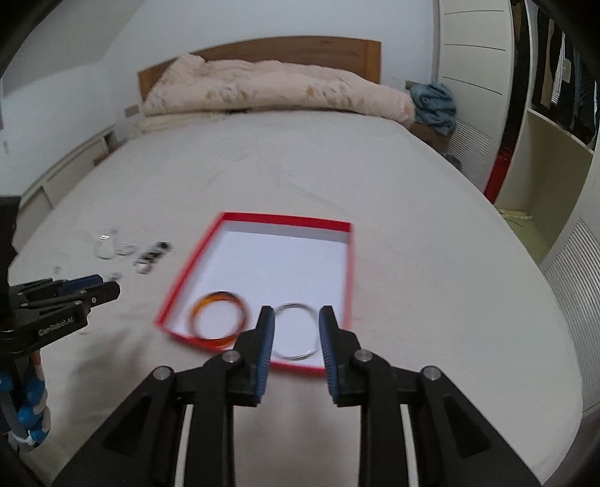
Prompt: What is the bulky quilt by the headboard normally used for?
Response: It is used to keep someone warm while they sleep.

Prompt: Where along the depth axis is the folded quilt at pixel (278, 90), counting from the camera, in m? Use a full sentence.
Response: Relative to the camera, the folded quilt at pixel (278, 90) sits at a depth of 0.969 meters.

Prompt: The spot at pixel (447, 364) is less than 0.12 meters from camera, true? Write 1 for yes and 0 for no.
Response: 0

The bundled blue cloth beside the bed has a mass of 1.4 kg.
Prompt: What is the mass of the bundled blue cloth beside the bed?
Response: The bundled blue cloth has a mass of 1.4 kg.

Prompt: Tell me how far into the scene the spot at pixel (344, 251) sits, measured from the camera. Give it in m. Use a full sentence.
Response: From the lens, the spot at pixel (344, 251) is about 0.323 meters away.

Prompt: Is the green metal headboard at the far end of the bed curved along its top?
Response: The headboard is brown wood, with a curved top.

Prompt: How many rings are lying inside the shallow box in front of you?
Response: Two rings.

